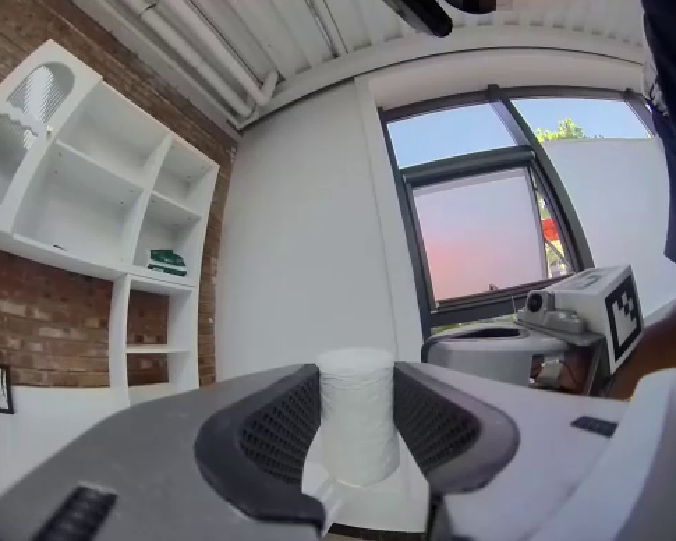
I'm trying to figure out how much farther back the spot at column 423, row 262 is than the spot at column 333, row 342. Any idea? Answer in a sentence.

Seen from the camera, the spot at column 423, row 262 lies further off than the spot at column 333, row 342 by about 20 centimeters.

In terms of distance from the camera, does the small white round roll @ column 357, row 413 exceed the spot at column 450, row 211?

no

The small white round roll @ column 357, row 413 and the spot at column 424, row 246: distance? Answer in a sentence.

The spot at column 424, row 246 lies at a distance from the small white round roll @ column 357, row 413 of about 120 centimeters.

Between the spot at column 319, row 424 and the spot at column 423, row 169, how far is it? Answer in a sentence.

The 3D distance between the spot at column 423, row 169 and the spot at column 319, row 424 comes to 143 centimeters.

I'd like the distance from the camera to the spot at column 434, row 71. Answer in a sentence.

In this image, the depth of the spot at column 434, row 71 is roughly 114 centimeters.

